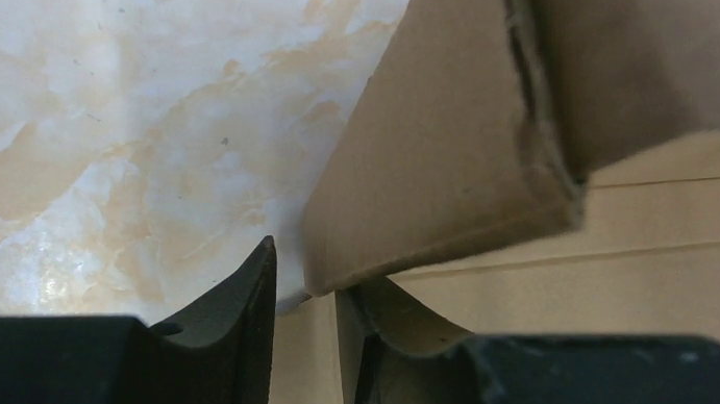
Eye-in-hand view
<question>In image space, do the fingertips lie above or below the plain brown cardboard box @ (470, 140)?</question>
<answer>below</answer>
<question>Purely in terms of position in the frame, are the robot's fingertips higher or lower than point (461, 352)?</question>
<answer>higher</answer>
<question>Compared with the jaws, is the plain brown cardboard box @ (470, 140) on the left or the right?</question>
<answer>right</answer>
